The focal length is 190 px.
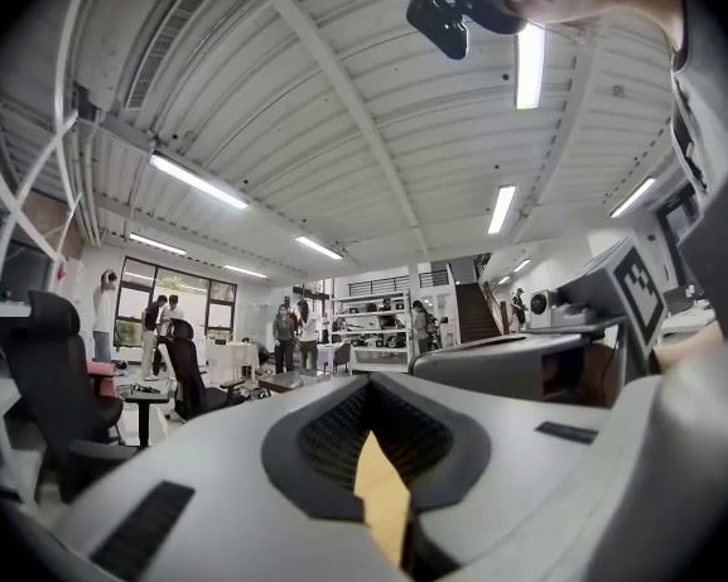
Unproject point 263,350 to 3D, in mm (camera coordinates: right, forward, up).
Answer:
(-2176, 3757, -1301)

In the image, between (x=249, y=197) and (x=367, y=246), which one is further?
(x=367, y=246)

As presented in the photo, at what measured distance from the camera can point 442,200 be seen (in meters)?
2.473

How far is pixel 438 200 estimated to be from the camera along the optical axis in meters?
2.469

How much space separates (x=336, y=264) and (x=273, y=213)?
95.39 inches

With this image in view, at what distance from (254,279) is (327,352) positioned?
3.207 m

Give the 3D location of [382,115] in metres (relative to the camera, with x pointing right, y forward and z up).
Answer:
(0.165, 1.254, 1.487)

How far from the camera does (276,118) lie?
46.60 inches

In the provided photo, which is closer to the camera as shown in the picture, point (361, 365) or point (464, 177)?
point (464, 177)

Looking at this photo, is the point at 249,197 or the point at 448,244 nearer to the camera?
the point at 249,197

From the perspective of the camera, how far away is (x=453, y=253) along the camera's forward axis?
395.5 centimetres

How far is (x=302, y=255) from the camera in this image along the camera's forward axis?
422.5 centimetres

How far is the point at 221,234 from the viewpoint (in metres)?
2.957

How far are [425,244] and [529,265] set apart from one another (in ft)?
9.436

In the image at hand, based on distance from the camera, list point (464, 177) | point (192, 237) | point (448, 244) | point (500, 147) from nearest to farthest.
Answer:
point (500, 147)
point (464, 177)
point (192, 237)
point (448, 244)

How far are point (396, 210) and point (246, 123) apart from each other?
7.257 feet

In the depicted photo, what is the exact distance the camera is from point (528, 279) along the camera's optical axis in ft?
12.915

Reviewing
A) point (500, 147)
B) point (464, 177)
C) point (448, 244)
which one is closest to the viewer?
point (500, 147)

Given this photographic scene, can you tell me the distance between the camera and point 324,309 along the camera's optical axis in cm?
482.5

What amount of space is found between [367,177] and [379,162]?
265mm

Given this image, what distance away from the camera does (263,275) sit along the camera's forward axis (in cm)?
450.9

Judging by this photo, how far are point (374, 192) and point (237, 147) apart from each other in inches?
65.97

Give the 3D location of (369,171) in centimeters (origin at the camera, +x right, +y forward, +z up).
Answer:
(6.0, 193.9, 136.4)
